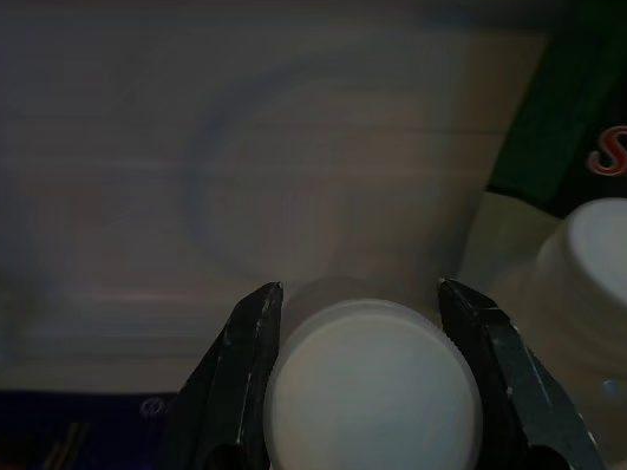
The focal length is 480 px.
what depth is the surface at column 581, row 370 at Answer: 3.9 inches or so.
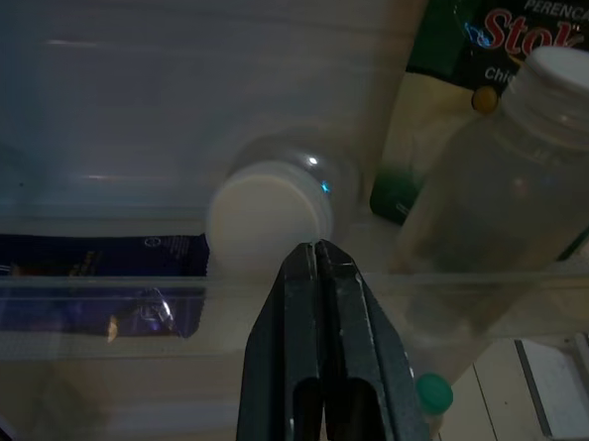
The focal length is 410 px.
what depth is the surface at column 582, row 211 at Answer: 5.5 inches or so.
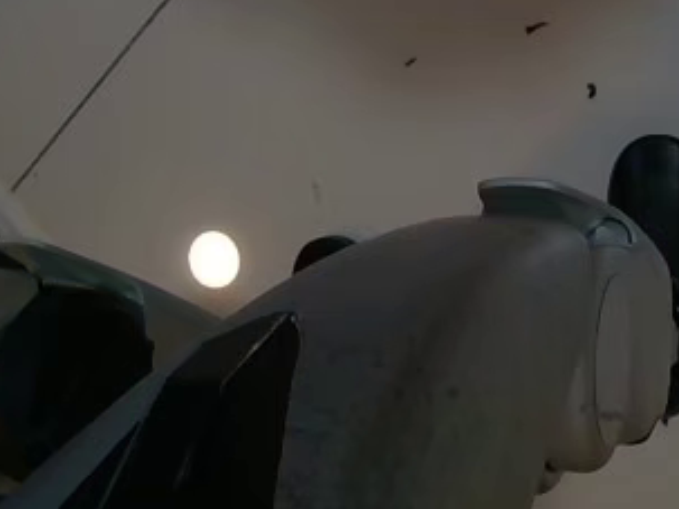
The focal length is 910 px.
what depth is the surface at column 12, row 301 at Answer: 16.2 inches or so.
